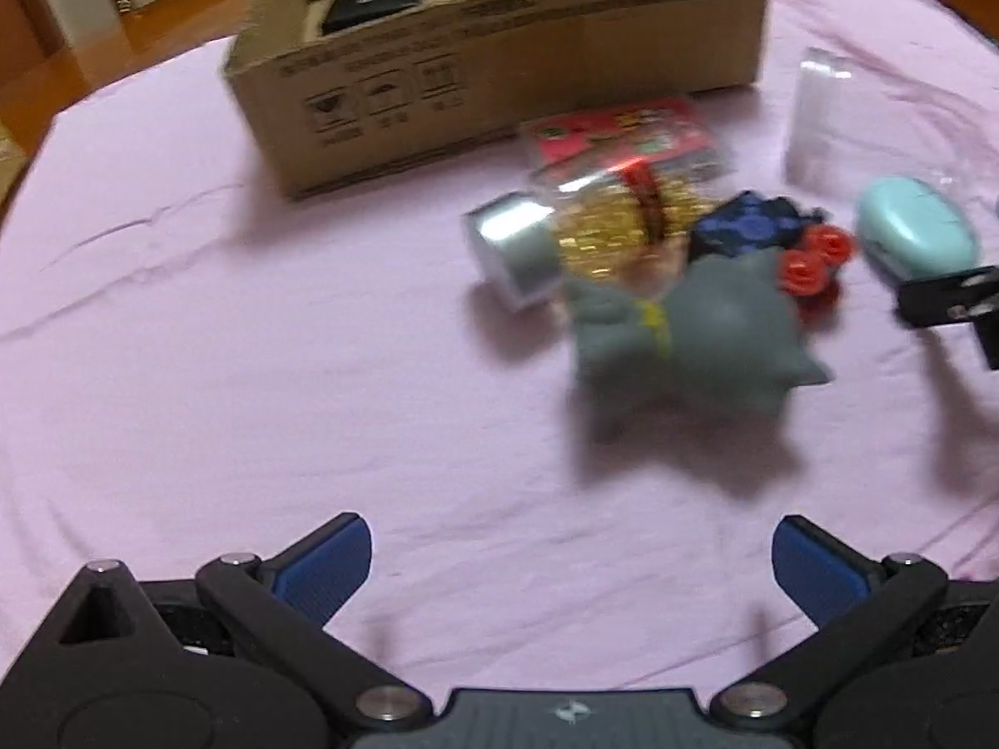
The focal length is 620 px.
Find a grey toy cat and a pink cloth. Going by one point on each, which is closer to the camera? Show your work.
Grey toy cat: at (724, 341), depth ≈ 16.5 cm
Pink cloth: at (192, 364), depth ≈ 21.9 cm
Depths: 16.5 < 21.9
Closer: grey toy cat
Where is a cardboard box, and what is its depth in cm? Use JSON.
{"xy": [391, 93], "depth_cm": 23.7}
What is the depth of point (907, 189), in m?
0.23
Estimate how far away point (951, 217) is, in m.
0.22
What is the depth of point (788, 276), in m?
0.19
